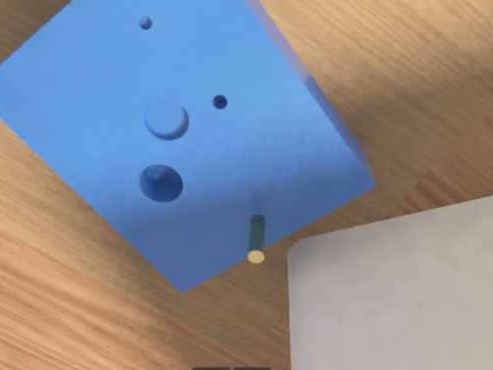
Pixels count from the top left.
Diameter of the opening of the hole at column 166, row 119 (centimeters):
2
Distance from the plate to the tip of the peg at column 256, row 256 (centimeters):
3
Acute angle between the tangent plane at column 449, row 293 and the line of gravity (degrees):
0
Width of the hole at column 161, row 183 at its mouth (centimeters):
2
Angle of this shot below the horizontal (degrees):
59
